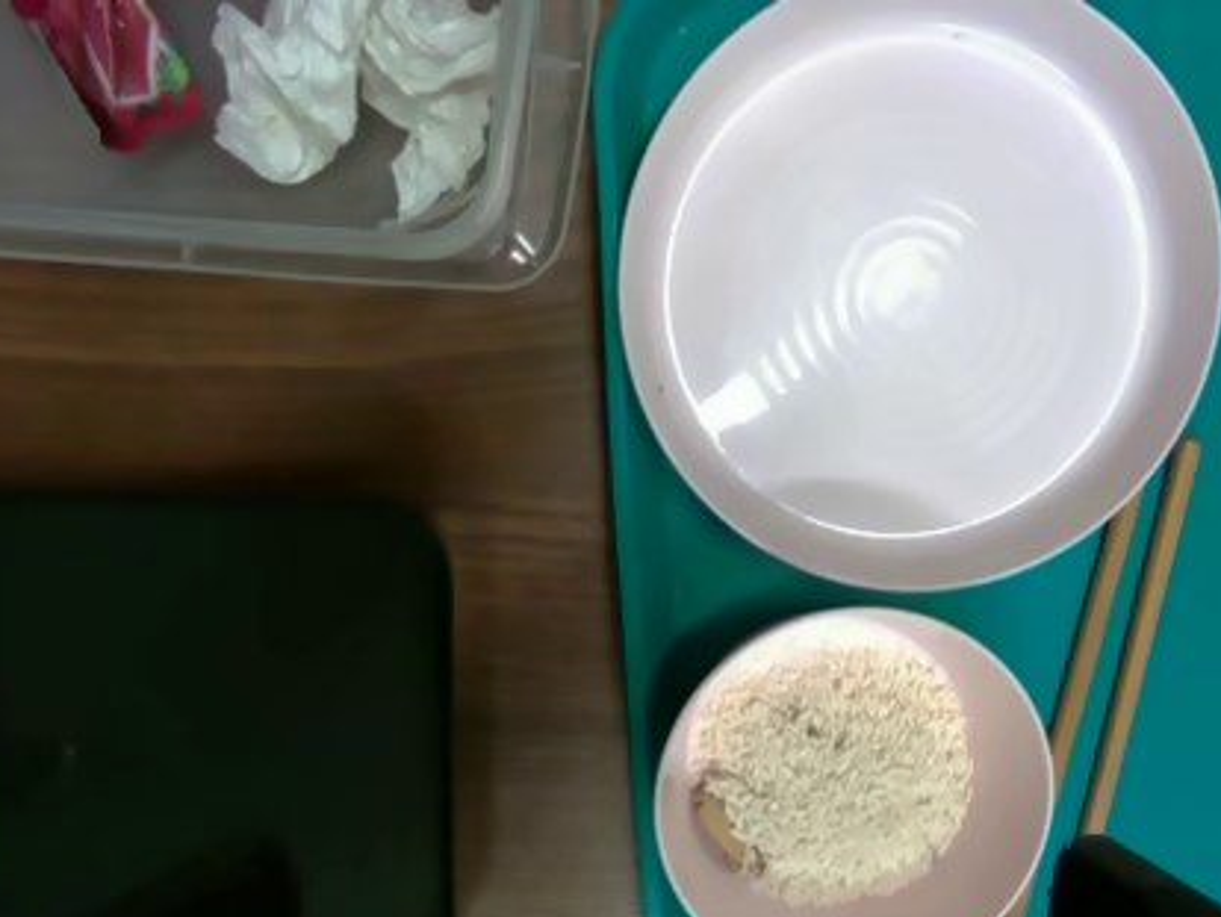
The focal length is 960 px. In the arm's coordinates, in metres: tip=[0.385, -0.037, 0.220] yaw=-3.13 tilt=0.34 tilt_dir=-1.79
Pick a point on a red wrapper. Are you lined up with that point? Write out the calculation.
Red wrapper: at (101, 63)
Going straight down, the gripper lands at: (621, 556)
Error right in the image: about -0.138 m
Error up in the image: about 0.137 m
Image right, in the arm's axes = (cos(yaw), sin(yaw)) = (cos(-3.13), sin(-3.13)) = (-1.000, -0.012)
Image up, in the arm's axes = (-sin(yaw), cos(yaw)) = (0.012, -1.000)
Move = error right * image right + error up * image up = -0.138 * (-1.000, -0.012) + 0.137 * (0.012, -1.000) = (0.140, -0.135) m
New position = tip + move = (0.385, -0.037) + (0.140, -0.135) = (0.525, -0.172) m
Length of the move = sqrt(0.140^2 + (-0.135)^2) = 0.194 m
Lined up (within 0.02 m)? 0.194 >= 0.02, so no
